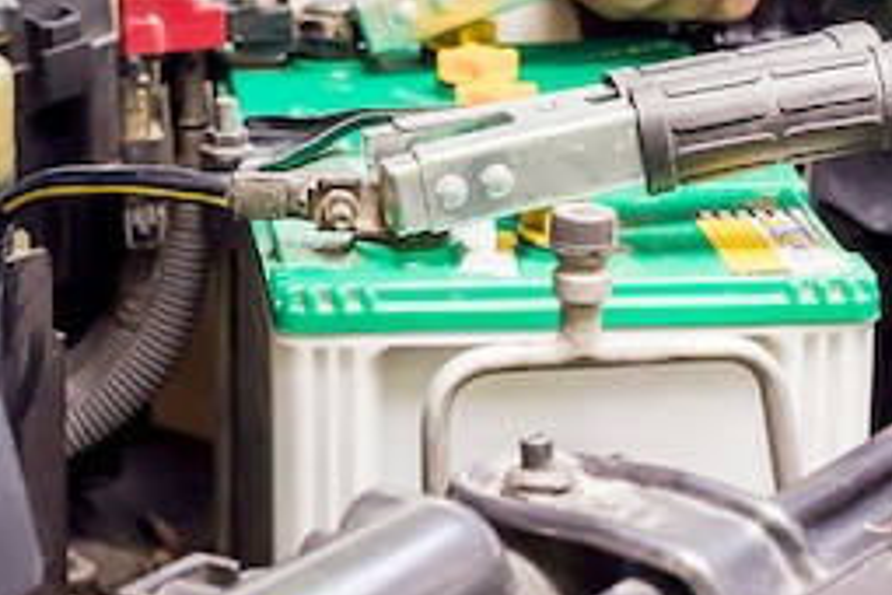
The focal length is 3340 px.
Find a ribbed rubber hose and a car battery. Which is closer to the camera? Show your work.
Ribbed rubber hose: at (141, 344), depth ~ 104.7 cm
Car battery: at (466, 295), depth ~ 91.8 cm
Compare the depths: 91.8 < 104.7
Answer: car battery
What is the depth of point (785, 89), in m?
0.929
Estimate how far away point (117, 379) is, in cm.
104.7
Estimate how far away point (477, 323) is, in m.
0.917
